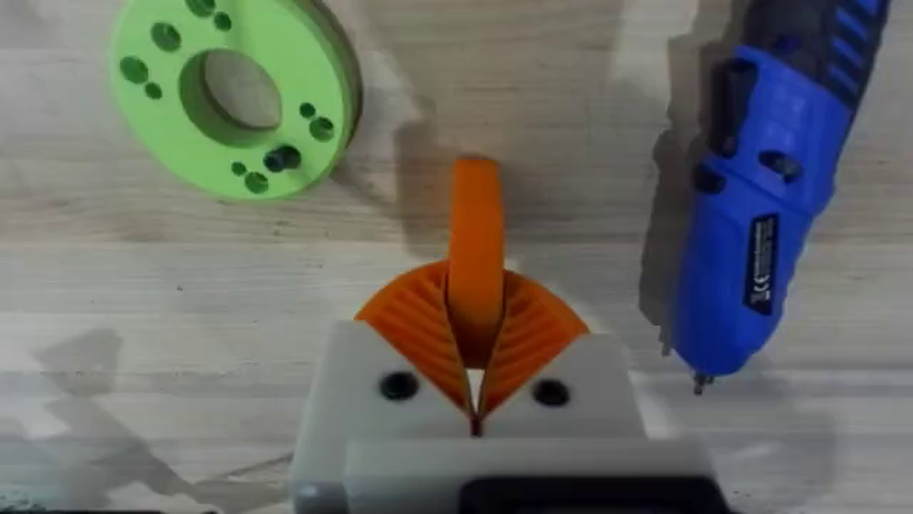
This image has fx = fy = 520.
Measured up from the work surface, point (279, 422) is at 0.0 cm.
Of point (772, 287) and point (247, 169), point (772, 287) is higher.
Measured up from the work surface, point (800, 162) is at 4.0 cm.
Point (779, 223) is 4.2 cm above the work surface.
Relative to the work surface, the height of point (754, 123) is 3.4 cm.
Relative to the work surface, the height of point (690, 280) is 3.0 cm.
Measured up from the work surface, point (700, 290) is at 3.6 cm.
